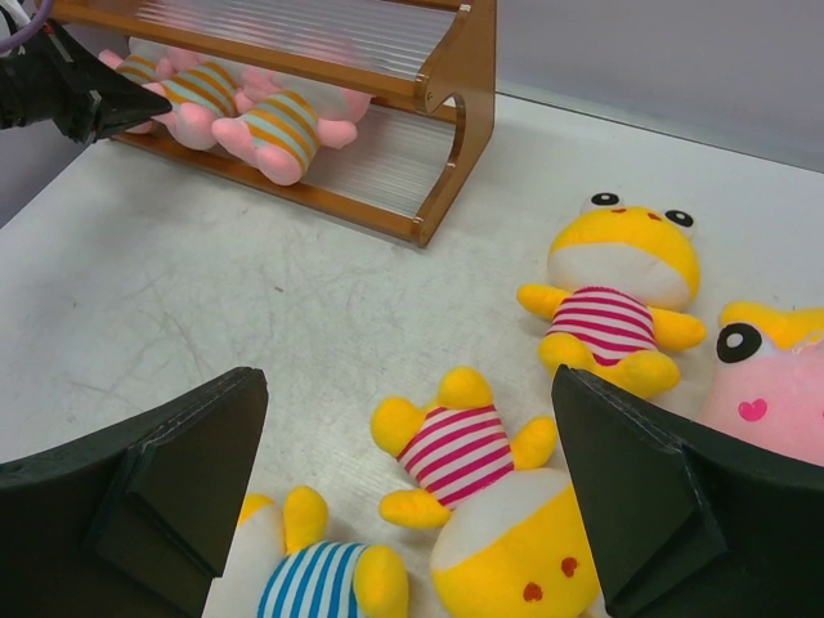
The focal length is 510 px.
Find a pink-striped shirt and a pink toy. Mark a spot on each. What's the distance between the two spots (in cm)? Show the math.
Pink-striped shirt: at (458, 453), depth ≈ 34.8 cm
Pink toy: at (765, 399), depth ≈ 28.3 cm
Gap in the image plane ≈ 17.4 cm
Depth gap = 34.8 - 28.3 = 6.5 cm
Distance = √(gap in the image plane² + depth gap²) = √(17.4² + 6.5²) = 18.6 cm
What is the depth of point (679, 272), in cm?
39.0
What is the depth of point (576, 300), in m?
0.406
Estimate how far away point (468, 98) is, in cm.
48.2
